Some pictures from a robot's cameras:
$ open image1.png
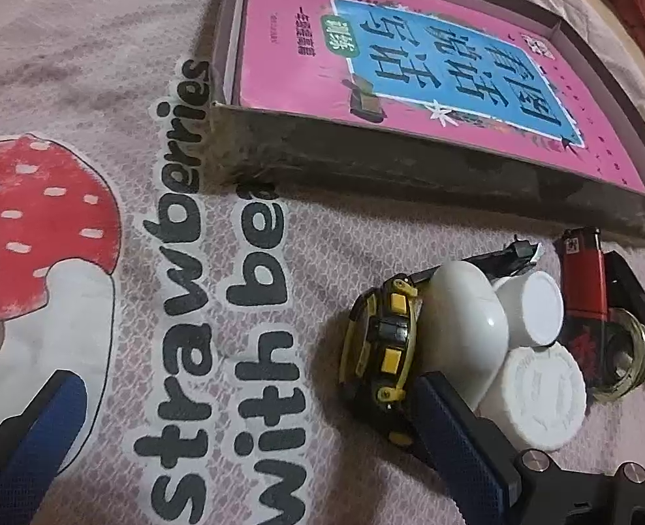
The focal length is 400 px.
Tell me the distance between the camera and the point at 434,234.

170mm

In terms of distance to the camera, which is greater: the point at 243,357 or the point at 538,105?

The point at 538,105

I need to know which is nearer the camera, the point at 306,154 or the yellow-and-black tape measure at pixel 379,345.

The yellow-and-black tape measure at pixel 379,345

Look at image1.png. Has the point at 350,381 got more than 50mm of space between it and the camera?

Yes

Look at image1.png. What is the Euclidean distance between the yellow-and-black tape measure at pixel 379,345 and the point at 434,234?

74mm

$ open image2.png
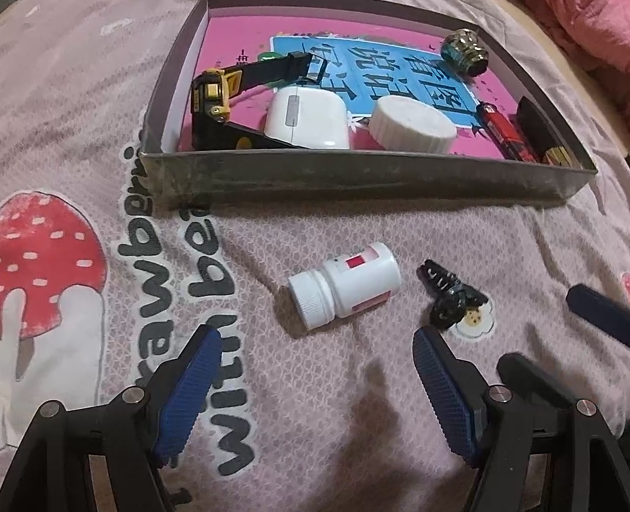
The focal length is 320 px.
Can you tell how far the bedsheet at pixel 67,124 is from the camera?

155mm

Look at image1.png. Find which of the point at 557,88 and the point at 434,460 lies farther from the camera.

The point at 557,88

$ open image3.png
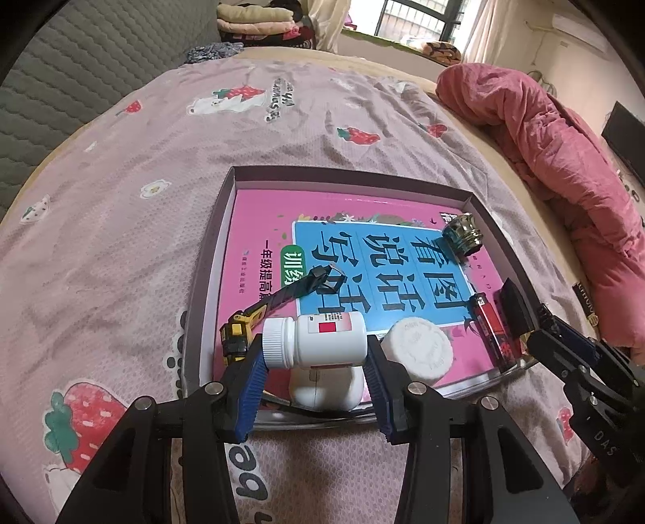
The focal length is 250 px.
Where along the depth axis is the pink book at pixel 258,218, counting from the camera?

224mm

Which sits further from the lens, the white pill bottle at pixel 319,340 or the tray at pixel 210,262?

The tray

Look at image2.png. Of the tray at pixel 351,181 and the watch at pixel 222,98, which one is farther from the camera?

The tray

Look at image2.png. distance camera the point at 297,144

142mm

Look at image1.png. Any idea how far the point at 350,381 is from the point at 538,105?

228mm

